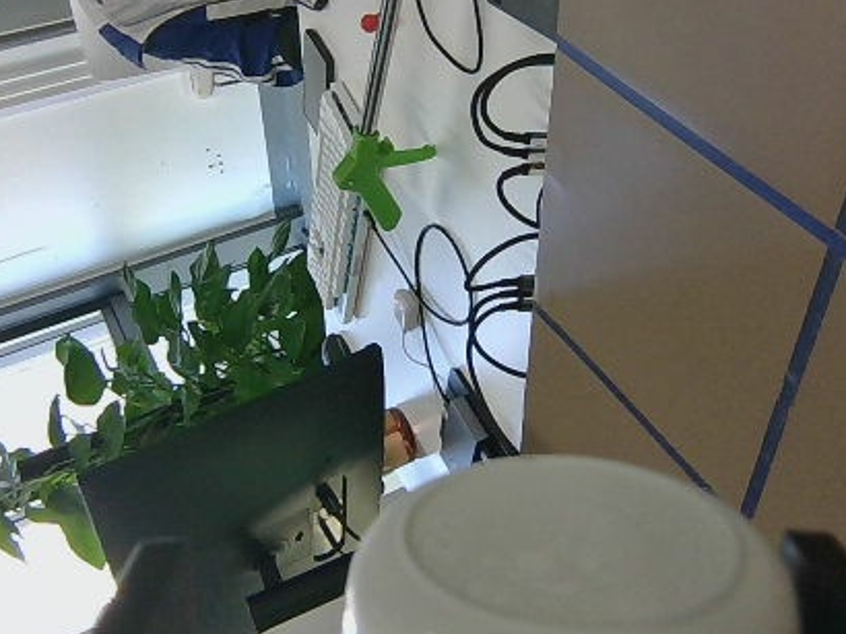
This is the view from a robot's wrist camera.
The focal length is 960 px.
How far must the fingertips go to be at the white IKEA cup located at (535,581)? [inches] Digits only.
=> 0.9
